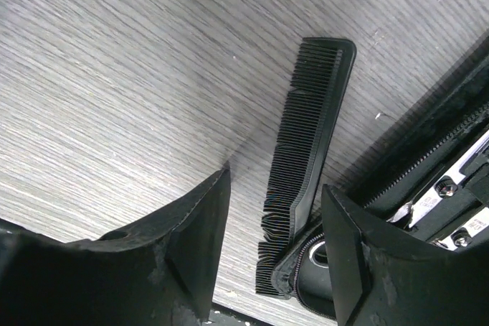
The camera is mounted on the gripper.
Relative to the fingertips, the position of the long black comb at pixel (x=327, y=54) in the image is higher.
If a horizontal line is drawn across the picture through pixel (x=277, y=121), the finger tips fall below it.
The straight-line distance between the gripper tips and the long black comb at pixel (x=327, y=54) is 6.7 centimeters.
